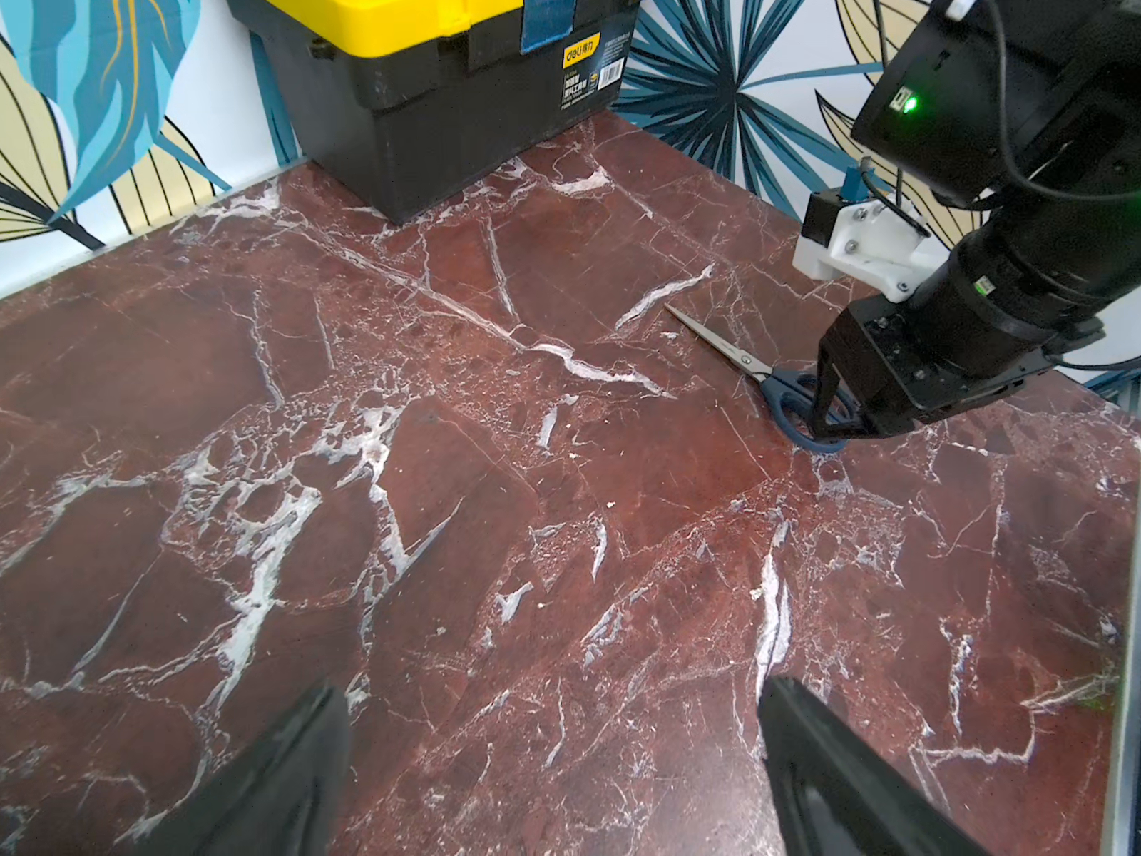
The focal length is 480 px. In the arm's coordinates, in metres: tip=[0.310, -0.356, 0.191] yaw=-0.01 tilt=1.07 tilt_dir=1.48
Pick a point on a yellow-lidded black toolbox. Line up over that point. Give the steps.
Yellow-lidded black toolbox: pixel (422, 87)
Going straight down, the gripper lands at: (508, 741)
Offset right in the picture ≈ -0.082 m
Offset up in the picture ≈ 0.358 m
Picture right, in the arm's axes = (cos(yaw), sin(yaw)) = (cos(-0.01), sin(-0.01)) = (1.000, -0.010)
Picture up, in the arm's axes = (-sin(yaw), cos(yaw)) = (0.010, 1.000)
Move = offset right × picture right + offset up × picture up = -0.082 × (1.000, -0.010) + 0.358 × (0.010, 1.000) = (-0.078, 0.359) m
Target = tip + move = (0.310, -0.356) + (-0.078, 0.359) = (0.232, 0.003) m
Distance to move = √((-0.078)² + 0.359²) = 0.367 m
Already lined up (within 0.02 m)? 0.367 ≥ 0.02, so no
